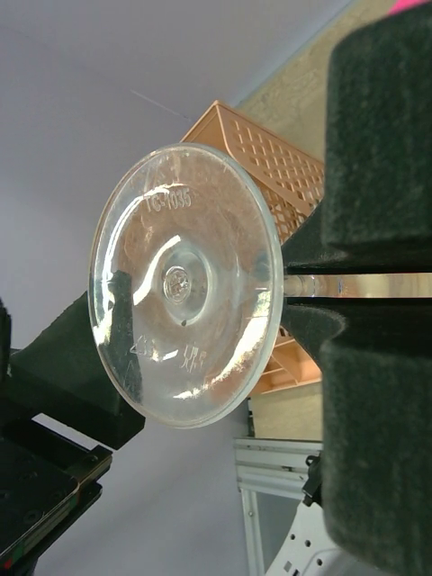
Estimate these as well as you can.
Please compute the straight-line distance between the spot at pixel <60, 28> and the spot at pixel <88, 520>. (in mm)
808
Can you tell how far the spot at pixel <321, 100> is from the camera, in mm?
636
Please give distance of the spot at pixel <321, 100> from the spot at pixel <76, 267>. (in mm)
524
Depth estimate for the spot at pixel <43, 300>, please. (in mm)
537
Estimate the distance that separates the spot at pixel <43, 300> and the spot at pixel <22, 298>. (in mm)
30
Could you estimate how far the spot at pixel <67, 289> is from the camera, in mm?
566
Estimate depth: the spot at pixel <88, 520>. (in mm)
497
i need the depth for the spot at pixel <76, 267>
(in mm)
587
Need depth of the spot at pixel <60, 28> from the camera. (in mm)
623
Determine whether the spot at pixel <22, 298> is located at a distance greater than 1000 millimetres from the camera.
No
